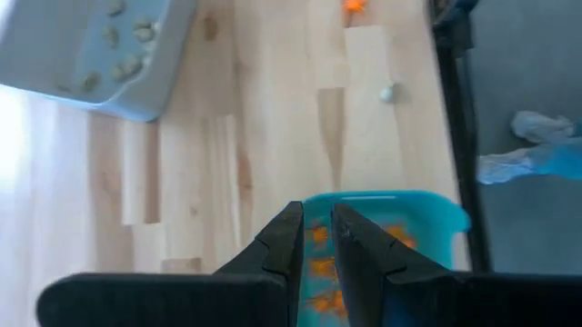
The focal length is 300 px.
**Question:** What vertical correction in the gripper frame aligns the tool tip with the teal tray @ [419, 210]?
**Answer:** 7.2 cm down.

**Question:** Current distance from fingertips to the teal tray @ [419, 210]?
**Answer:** 18.7 cm.

